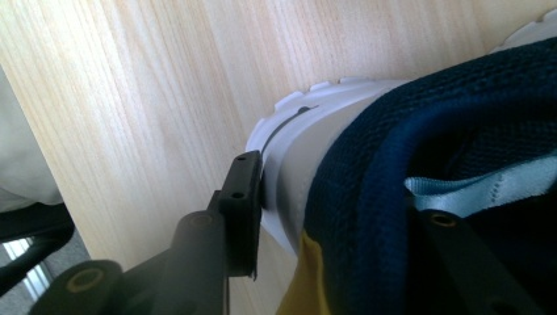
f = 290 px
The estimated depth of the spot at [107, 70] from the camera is 14.0 cm.
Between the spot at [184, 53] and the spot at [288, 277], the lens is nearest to the spot at [184, 53].
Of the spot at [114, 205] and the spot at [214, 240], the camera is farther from the spot at [114, 205].
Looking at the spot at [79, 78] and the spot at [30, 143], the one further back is the spot at [30, 143].
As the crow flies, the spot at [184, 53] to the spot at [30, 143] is 19.7 cm.
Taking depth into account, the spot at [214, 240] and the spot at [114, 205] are 11.8 cm apart.
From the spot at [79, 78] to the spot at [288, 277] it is 15.0 cm.
